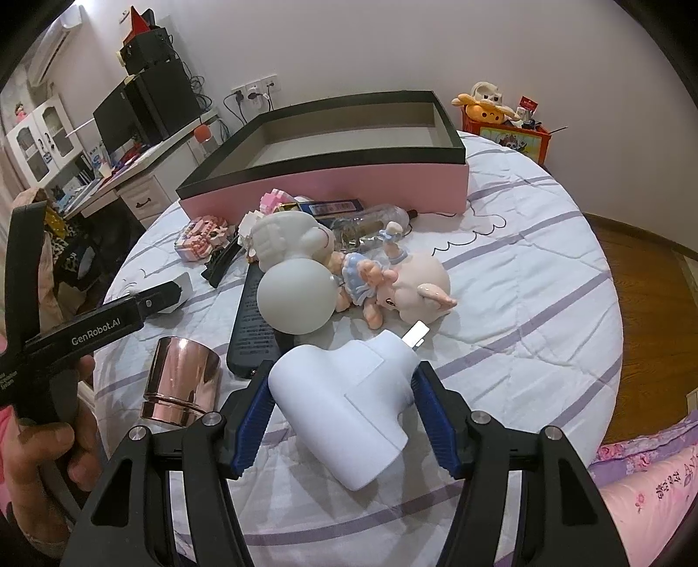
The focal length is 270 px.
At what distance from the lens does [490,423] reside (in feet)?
0.222

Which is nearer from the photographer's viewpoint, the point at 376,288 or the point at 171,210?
the point at 376,288

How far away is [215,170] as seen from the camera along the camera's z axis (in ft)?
0.939

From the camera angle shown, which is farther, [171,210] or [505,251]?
[171,210]

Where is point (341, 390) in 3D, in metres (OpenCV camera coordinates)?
(-0.001, 0.032, 0.090)

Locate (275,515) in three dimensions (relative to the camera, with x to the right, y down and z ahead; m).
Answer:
(-0.035, 0.111, 0.102)

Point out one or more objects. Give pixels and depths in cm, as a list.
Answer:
- white globe lamp (297, 296): 13.7 cm
- copper-coloured cup (181, 384): 12.4 cm
- pig doll (392, 283): 13.8 cm

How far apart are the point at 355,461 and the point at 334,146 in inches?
14.14

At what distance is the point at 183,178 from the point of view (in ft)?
3.035

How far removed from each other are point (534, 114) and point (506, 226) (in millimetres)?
1140

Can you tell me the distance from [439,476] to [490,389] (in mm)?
52

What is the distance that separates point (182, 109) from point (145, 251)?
3.599 ft

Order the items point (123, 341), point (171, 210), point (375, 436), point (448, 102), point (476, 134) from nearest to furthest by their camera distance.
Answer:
1. point (375, 436)
2. point (123, 341)
3. point (171, 210)
4. point (476, 134)
5. point (448, 102)

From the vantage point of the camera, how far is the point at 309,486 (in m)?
0.111

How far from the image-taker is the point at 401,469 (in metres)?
0.109

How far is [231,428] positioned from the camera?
0.233 feet

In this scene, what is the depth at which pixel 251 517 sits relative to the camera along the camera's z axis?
0.102 metres

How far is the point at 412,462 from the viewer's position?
4.32 inches
